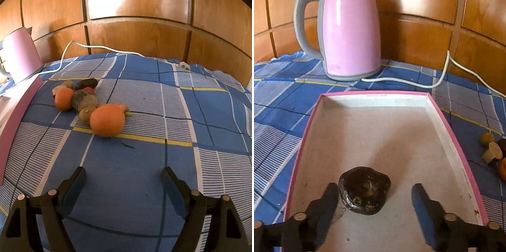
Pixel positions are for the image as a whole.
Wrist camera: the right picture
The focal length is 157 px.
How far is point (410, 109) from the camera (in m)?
0.26
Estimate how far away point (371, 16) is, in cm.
24.7
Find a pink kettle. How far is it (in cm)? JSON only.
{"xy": [350, 30], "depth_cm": 25.2}
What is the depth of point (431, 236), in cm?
6.9
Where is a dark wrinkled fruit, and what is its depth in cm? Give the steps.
Pixel: (364, 190)
Edges: (338, 181), (386, 198)
Size in pixels = sqrt((386 - 338)^2 + (198 - 181)^2) = 51 px
Actual size: about 4.7 cm
Distance from the camera = focal length * actual size / size in pixels = 157 * 4.7 / 51 = 14.5 cm
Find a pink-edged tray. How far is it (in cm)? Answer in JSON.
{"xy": [447, 125], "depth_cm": 19.8}
